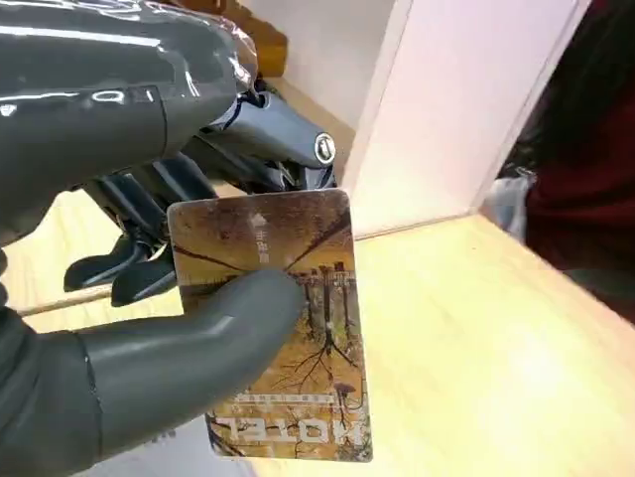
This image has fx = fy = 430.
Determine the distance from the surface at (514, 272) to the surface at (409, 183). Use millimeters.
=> 135
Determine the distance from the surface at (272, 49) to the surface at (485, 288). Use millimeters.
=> 504
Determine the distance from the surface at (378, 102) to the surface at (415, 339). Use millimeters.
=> 171
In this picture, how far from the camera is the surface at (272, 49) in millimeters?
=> 672
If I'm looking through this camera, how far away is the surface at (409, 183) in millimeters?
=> 379
